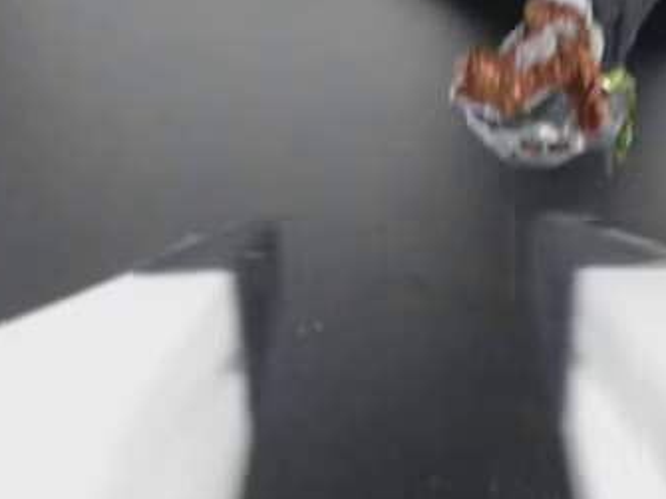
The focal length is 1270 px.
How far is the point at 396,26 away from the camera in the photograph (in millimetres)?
548

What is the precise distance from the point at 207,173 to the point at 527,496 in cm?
17.9

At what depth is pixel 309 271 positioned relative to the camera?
0.437m

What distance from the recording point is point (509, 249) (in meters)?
0.444

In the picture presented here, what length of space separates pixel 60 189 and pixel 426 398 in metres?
0.162

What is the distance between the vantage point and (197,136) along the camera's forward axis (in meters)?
0.492

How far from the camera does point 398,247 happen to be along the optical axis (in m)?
0.445

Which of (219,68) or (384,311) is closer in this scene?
(384,311)

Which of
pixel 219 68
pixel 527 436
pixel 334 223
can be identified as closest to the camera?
pixel 527 436

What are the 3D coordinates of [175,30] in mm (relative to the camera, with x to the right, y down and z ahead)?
(-67, -94, 545)

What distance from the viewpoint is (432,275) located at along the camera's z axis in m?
0.435

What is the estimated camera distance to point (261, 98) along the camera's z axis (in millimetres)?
509

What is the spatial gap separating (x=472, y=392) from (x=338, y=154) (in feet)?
0.413

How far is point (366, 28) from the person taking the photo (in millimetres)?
547

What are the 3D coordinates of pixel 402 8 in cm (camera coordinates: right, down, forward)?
(3.1, -10.7, 55.8)

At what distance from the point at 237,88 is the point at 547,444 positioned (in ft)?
0.684

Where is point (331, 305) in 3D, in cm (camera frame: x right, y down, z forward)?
(-0.1, 1.8, 42.5)

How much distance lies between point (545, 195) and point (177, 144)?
0.461 ft

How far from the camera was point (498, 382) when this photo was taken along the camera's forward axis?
39.9 centimetres

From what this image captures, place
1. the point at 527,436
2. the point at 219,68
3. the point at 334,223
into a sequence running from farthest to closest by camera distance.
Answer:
the point at 219,68
the point at 334,223
the point at 527,436

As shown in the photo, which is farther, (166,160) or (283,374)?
(166,160)

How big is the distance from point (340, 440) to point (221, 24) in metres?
0.232
